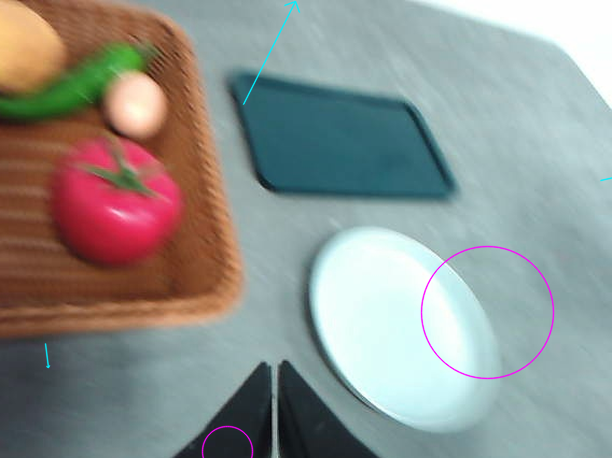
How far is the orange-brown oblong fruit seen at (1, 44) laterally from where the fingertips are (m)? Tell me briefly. 0.18 m to the left, approximately.
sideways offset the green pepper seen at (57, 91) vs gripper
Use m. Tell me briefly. About 0.17 m to the left.
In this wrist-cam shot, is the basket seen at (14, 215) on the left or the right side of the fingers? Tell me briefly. left
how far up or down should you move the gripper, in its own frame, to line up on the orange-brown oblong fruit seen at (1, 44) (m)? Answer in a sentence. Moving 0.09 m up aligns it.
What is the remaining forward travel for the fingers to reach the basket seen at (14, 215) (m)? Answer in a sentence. That'd be 0.22 m.
